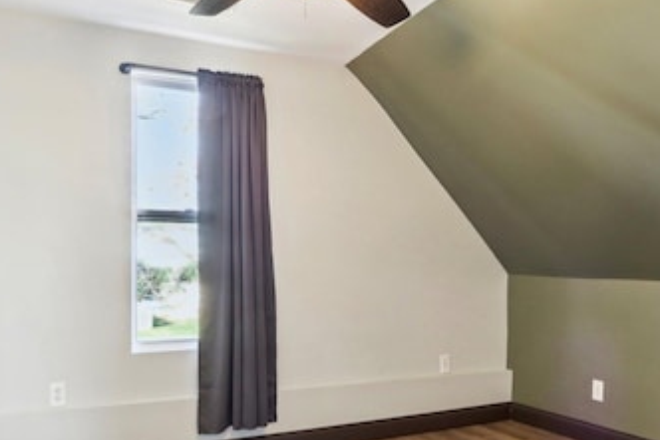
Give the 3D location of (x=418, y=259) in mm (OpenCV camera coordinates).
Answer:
(636, 294, 4253)

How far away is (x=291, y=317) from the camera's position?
3.76 m

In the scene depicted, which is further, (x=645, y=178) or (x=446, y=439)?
(x=446, y=439)

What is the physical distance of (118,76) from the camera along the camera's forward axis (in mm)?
3455

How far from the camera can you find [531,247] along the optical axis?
13.5 ft

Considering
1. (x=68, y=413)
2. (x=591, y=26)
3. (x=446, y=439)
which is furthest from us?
(x=446, y=439)

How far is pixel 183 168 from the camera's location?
11.9 ft

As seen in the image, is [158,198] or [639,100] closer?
[639,100]

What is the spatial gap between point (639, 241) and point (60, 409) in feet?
10.8

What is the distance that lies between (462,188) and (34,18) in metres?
2.71

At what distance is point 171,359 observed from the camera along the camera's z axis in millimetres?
3432

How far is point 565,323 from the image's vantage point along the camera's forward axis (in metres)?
4.07

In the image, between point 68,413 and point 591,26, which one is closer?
point 591,26

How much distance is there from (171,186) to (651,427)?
10.5 feet

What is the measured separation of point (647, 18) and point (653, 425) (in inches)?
93.9

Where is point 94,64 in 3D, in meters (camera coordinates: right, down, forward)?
(-1.26, -0.82, 3.40)

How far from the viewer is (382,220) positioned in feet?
13.6

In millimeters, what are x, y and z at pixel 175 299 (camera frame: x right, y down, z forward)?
(-895, 477, 3553)

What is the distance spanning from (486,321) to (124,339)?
258cm

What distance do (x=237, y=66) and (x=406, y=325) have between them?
202cm

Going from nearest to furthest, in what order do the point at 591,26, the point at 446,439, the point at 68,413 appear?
the point at 591,26 < the point at 68,413 < the point at 446,439

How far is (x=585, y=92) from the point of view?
9.23 feet

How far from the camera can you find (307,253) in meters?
3.85
